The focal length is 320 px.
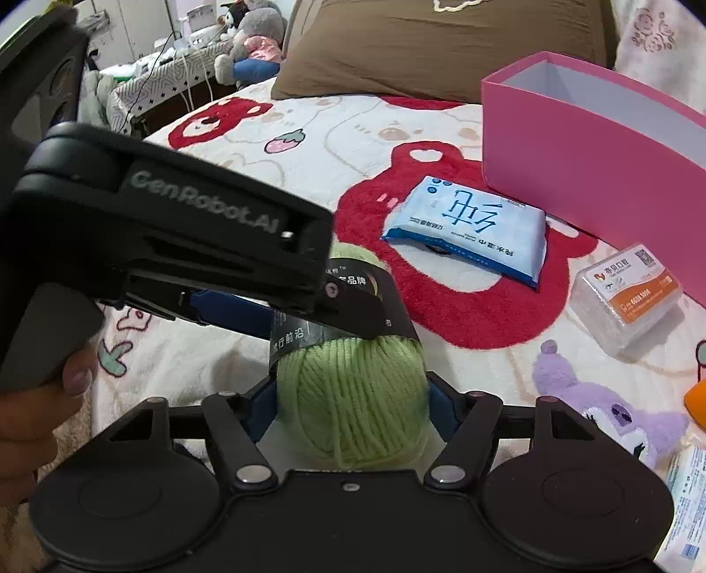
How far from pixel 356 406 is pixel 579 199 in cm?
24.3

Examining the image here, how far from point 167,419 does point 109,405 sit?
194 millimetres

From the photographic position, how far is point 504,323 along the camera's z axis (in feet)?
0.648

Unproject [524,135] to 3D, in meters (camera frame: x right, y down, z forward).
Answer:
(0.143, -0.138, 0.214)

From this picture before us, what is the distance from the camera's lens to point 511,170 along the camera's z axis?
0.252 meters

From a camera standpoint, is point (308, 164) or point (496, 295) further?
point (308, 164)

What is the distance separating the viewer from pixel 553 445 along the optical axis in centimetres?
6.0

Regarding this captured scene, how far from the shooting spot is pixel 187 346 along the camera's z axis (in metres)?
0.224

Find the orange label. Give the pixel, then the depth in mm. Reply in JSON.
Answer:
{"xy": [627, 295], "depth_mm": 156}

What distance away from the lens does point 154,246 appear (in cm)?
6.5

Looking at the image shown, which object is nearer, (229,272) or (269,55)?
(229,272)

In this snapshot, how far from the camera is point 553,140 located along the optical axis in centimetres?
19.6

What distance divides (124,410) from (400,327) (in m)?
0.211

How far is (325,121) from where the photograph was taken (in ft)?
1.536

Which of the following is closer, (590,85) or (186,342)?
(186,342)

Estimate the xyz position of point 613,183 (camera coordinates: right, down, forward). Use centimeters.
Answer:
(19.9, -9.2, 17.5)

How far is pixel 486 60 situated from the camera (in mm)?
347

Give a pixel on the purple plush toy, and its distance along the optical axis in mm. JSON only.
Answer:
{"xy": [618, 414], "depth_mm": 114}

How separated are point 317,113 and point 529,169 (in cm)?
40.2
